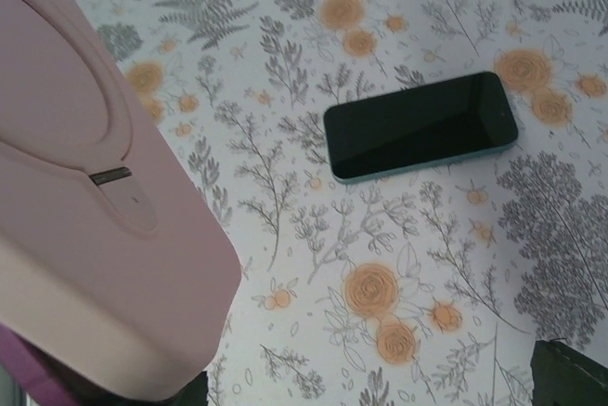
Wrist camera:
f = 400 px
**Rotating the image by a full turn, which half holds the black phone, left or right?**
right

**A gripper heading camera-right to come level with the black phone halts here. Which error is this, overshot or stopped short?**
stopped short

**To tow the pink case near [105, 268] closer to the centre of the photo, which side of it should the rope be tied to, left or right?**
right

